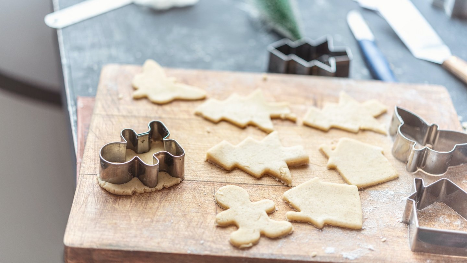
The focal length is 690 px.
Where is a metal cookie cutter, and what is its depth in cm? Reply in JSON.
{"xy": [137, 165], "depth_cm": 50.1}
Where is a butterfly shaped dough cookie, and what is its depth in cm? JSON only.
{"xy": [162, 85], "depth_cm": 59.7}
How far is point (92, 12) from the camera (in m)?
0.740
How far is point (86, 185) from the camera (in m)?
0.499
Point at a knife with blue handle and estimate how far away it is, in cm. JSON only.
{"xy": [369, 48], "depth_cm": 70.1}
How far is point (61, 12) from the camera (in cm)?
73.3
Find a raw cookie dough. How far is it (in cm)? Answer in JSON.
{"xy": [259, 156], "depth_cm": 53.1}
